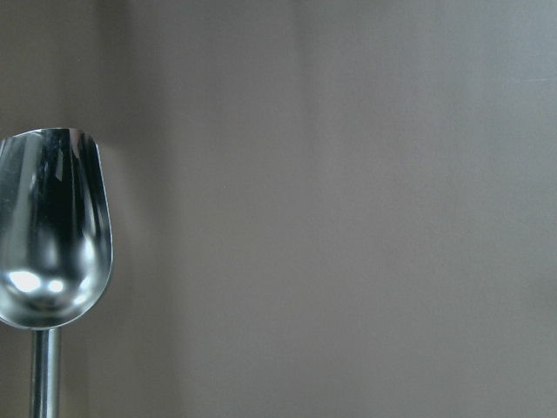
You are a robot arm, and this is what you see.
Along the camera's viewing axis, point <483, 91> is 33.2 centimeters out.
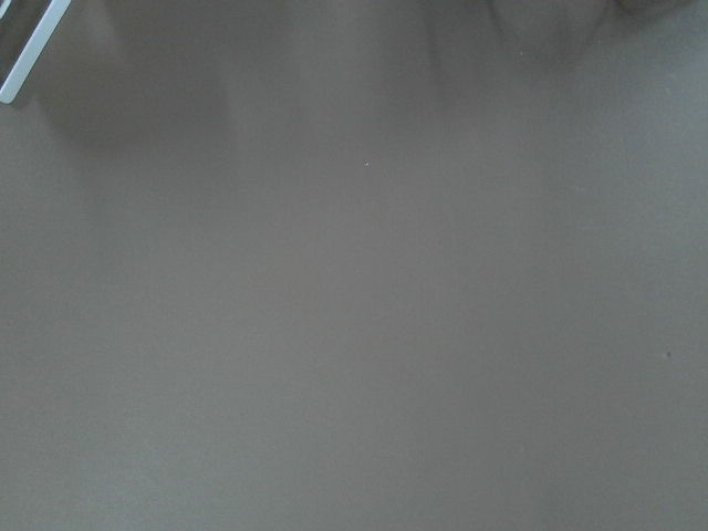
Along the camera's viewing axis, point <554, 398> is 36.5 centimeters out.
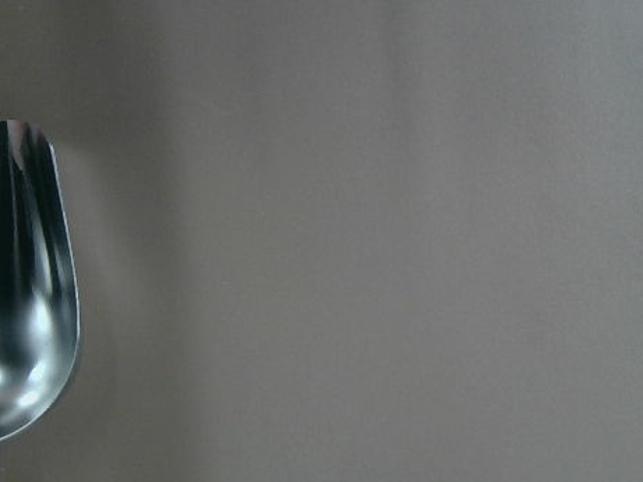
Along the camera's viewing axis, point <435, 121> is 31.9 centimeters out.
